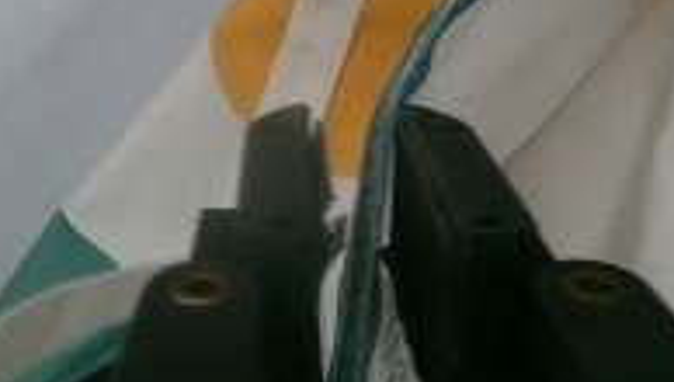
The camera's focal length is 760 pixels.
the surface at (109, 206)–the surface at (119, 109) distance:
4.6 cm
estimated depth of the surface at (244, 46):
27.1 cm
measured depth of the surface at (231, 53):
27.0 cm
measured distance the surface at (231, 158) to the surface at (12, 151):
8.8 cm
